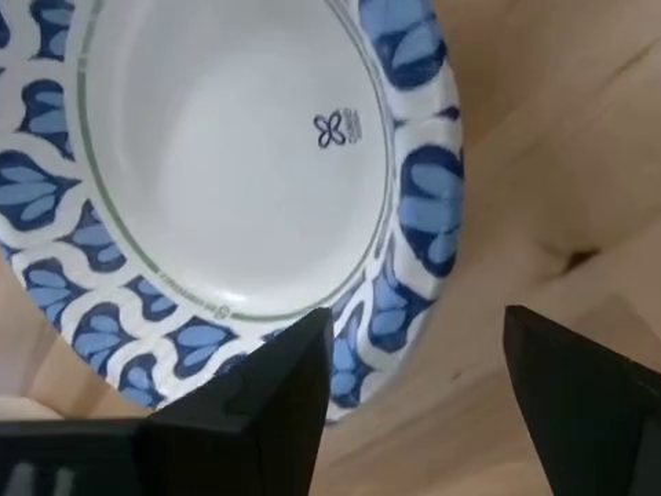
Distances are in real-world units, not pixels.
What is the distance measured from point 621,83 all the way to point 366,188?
80 millimetres

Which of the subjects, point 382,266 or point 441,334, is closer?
point 382,266

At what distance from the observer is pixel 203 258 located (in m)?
0.20

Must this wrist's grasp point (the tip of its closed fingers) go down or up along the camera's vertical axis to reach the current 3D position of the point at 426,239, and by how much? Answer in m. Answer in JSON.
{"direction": "up", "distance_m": 0.020}

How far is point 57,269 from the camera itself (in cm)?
18.5

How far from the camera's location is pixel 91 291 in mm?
185

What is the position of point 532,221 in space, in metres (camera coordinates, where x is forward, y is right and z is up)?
(0.129, 0.061, 0.008)

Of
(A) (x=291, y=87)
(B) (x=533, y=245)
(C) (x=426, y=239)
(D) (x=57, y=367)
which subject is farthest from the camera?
(D) (x=57, y=367)

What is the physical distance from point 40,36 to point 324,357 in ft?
0.53

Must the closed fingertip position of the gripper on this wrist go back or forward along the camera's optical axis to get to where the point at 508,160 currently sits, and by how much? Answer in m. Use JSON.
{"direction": "forward", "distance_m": 0.020}

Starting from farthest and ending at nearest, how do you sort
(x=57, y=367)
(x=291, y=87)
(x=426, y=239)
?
1. (x=57, y=367)
2. (x=291, y=87)
3. (x=426, y=239)

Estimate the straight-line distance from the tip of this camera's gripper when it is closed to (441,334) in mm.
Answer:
54

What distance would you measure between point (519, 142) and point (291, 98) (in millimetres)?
78

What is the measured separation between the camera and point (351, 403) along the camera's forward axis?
0.12 meters

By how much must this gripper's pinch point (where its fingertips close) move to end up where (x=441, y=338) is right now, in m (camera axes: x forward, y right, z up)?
(0.050, 0.017, -0.014)

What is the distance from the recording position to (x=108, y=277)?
18.8 centimetres

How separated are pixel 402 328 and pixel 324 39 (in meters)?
0.10

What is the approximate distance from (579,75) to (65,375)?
318 millimetres

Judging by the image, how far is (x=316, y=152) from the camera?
158 millimetres

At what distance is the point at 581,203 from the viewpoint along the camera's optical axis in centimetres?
12.0

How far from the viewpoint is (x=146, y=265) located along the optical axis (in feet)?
0.64

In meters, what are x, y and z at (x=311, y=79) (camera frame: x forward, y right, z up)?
(0.150, -0.006, 0.056)

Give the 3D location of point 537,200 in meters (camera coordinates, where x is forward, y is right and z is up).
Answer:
(0.126, 0.062, 0.014)

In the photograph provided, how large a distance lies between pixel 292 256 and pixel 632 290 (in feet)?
0.38

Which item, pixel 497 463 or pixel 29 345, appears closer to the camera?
pixel 497 463

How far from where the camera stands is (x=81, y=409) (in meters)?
0.30

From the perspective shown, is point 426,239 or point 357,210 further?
point 357,210
